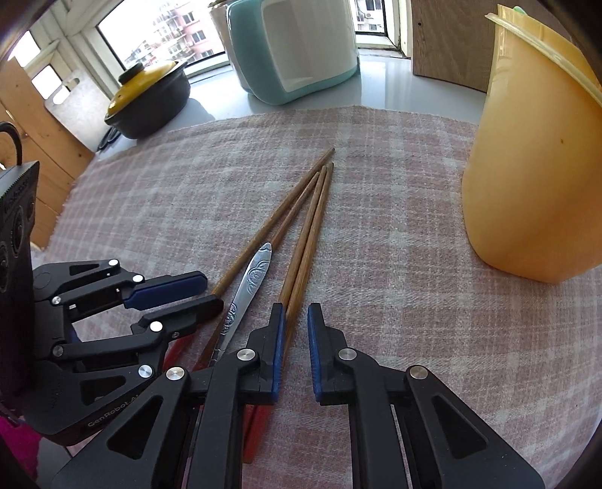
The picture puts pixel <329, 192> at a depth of 16.3 centimetres.
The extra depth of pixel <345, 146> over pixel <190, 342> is 3.7 centimetres.
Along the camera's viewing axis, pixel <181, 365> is 13.4 centimetres out.
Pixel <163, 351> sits 9.6 centimetres from the camera.
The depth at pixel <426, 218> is 13.9 centimetres.
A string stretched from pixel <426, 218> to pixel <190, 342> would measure 18.3 centimetres.
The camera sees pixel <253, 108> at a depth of 24.0 centimetres.
